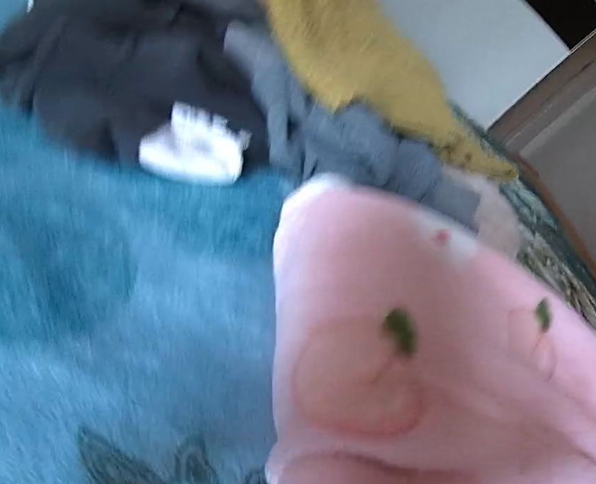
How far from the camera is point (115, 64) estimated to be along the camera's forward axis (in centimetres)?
22.9

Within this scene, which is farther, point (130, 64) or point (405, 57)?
point (405, 57)

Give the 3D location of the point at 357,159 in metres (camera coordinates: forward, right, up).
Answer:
(0.277, 0.037, 0.055)

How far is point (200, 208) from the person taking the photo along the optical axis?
24.3 cm

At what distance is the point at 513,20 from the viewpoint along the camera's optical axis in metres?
1.525

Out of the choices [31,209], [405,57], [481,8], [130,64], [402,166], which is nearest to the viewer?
[31,209]

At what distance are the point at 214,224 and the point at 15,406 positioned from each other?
14.6 centimetres

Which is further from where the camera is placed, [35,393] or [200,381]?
[200,381]

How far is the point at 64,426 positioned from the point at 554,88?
12.277ft

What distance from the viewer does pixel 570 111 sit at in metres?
2.871

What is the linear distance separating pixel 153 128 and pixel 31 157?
7.3 centimetres

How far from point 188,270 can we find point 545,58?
6.518 ft

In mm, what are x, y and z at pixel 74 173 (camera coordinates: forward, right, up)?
(211, -119, 44)

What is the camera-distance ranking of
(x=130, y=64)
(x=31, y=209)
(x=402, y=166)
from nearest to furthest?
(x=31, y=209)
(x=130, y=64)
(x=402, y=166)

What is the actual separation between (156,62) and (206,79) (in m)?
0.036

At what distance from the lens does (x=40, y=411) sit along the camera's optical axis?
11.8cm

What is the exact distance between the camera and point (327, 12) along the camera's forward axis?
313mm

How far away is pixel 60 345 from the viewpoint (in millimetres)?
139

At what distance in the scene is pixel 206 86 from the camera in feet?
0.853

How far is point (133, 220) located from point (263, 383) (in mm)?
104

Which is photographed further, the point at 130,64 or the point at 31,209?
the point at 130,64

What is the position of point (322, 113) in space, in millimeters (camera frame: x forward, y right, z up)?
(278, 14, 86)

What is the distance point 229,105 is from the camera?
0.895 feet
